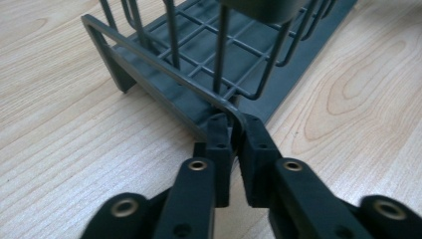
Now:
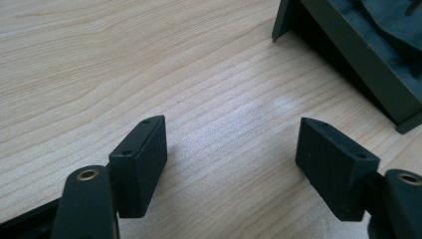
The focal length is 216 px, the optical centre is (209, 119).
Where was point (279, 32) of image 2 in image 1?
[122, 87]
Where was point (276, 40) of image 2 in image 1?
[126, 91]
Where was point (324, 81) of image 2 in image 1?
[168, 129]
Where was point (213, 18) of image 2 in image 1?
[66, 74]
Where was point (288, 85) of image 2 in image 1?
[131, 139]
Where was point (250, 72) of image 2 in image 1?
[94, 131]
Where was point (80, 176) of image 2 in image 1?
on the gripper
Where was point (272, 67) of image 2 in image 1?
[118, 122]
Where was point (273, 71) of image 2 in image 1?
[118, 126]
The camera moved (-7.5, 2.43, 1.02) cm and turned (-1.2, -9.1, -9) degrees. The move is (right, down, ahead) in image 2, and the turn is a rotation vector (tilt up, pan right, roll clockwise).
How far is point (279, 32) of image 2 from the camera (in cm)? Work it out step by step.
Match in image 1: (122, 87)
Lens distortion: small
Without the rotation = (122, 87) rotated by (1.2, 9.1, 9) degrees = (165, 74)
Disparity in x = 165 - 279 = -114 px
Pixels from centre = 165 - 209 = -44 px
Depth = (focal length · move right - pixels from centre · move ahead) / disparity = (216 · (-7.5) - (-44) · 1.02) / (-114) = (-1620 - (-44.88)) / (-114) = -1575.12 / (-114) = 13.8 cm
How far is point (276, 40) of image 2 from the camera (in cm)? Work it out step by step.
Match in image 1: (126, 91)
Lens distortion: small
Without the rotation = (126, 91) rotated by (1.2, 9.1, 9) degrees = (168, 78)
Disparity in x = 168 - 276 = -108 px
Pixels from centre = 168 - 209 = -41 px
Depth = (focal length · move right - pixels from centre · move ahead) / disparity = (216 · (-7.5) - (-41) · 1.02) / (-108) = (-1620 - (-41.82)) / (-108) = -1578.18 / (-108) = 14.6 cm
